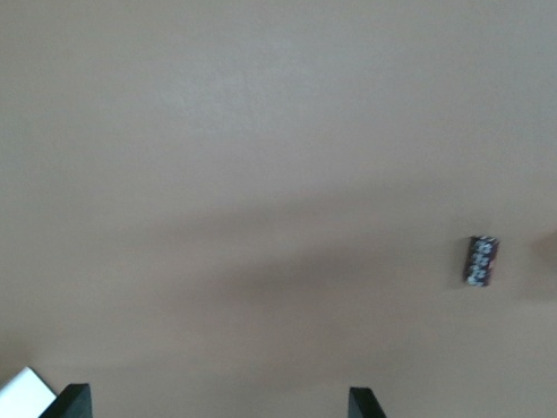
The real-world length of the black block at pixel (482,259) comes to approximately 6.5 cm.
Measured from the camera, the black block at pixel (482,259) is 55.1 cm away.
